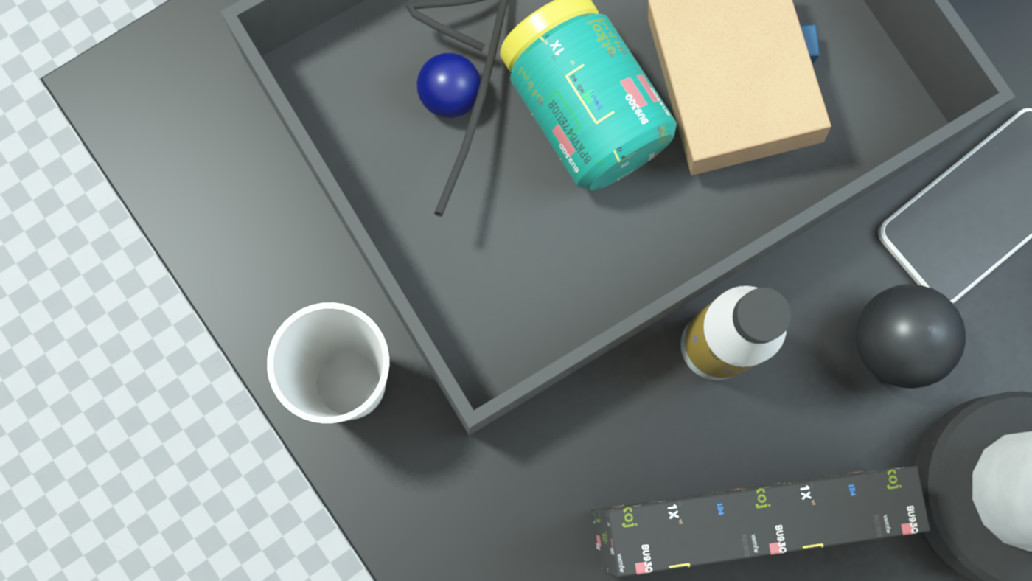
Operator: Q: distance between the ball located at x=910, y=336 and the box located at x=759, y=520? Reply in plain English.
Robot: The ball located at x=910, y=336 and the box located at x=759, y=520 sit about 0.155 m from each other.
Operator: Would the ball located at x=910, y=336 be more than 0.4 m from the camera in this shot? True or false?
Robot: True
Operator: Report the depth value at the box located at x=759, y=520. Reply in plain English.
Robot: The range from the camera to the box located at x=759, y=520 is 0.659 m.
Operator: the depth at the cup located at x=329, y=363? Reply in plain English.
Robot: The depth of the cup located at x=329, y=363 is 0.754 m.
